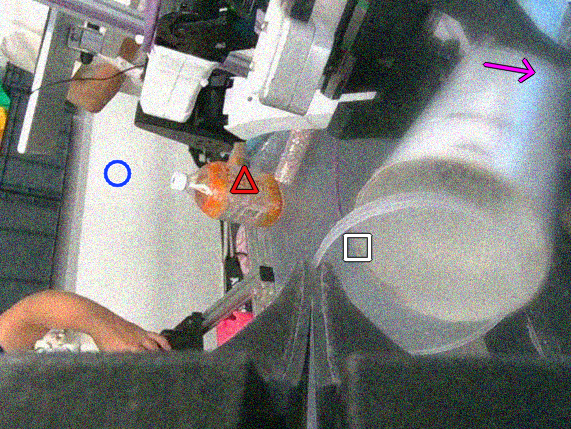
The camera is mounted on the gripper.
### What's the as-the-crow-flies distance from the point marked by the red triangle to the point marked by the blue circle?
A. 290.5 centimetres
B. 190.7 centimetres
B. 190.7 centimetres

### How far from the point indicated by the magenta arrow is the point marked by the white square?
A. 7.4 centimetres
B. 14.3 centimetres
B. 14.3 centimetres

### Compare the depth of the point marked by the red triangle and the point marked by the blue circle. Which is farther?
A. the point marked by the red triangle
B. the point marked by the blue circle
B. the point marked by the blue circle

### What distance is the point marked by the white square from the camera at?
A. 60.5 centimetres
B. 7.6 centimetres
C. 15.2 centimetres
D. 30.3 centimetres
C. 15.2 centimetres

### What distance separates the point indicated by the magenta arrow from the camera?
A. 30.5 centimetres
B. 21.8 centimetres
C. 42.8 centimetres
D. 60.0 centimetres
B. 21.8 centimetres

